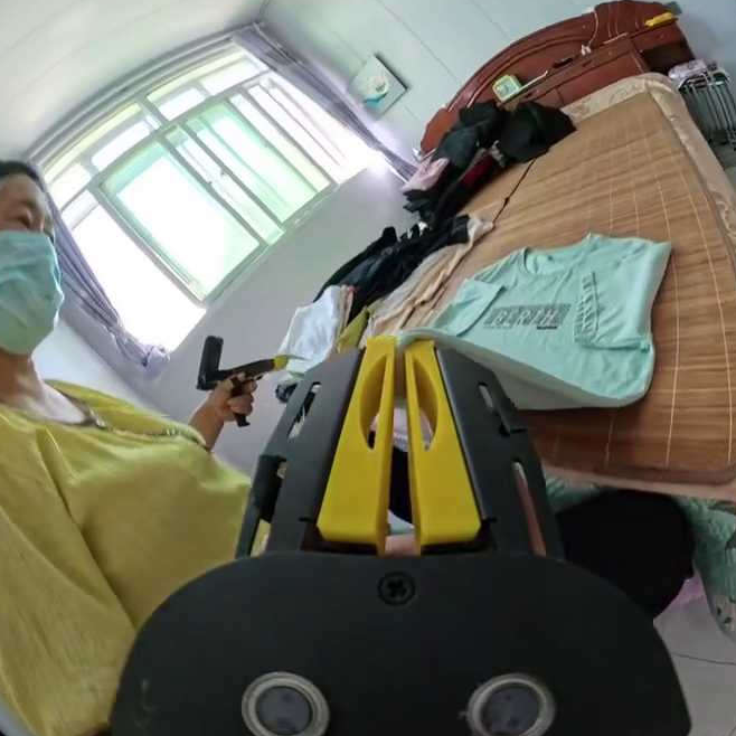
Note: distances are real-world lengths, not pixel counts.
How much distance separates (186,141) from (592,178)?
113.16 inches

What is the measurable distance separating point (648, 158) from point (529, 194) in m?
0.51

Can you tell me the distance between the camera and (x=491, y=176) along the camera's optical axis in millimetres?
1621

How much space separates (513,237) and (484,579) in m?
1.05

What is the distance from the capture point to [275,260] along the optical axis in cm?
232.7

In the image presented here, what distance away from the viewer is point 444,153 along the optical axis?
5.504 feet

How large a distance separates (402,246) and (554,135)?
3.917 ft

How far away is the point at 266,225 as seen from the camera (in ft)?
7.71

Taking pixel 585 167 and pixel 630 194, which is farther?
pixel 585 167

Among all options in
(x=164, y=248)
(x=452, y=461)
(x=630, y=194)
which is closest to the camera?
(x=452, y=461)

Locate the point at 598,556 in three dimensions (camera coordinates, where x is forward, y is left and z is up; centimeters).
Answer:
(23.2, -23.1, -20.1)

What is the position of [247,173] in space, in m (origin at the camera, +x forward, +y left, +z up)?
(2.249, 1.057, 1.605)

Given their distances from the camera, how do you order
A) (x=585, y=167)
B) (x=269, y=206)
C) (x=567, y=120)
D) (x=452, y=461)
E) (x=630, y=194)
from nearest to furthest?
(x=452, y=461) < (x=630, y=194) < (x=585, y=167) < (x=567, y=120) < (x=269, y=206)

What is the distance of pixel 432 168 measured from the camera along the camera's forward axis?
64.71 inches

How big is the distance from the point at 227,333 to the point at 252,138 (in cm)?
176.9

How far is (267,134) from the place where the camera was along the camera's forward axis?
2.30 meters

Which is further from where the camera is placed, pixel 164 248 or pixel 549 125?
pixel 164 248

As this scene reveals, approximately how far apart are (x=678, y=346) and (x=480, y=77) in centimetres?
253.4

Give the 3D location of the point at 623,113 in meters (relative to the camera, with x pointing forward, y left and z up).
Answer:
(0.864, -1.212, 1.247)

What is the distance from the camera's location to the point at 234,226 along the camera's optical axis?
2.23 metres

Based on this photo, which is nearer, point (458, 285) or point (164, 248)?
point (458, 285)

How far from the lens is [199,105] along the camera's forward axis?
1.93m

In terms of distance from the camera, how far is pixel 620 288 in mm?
418
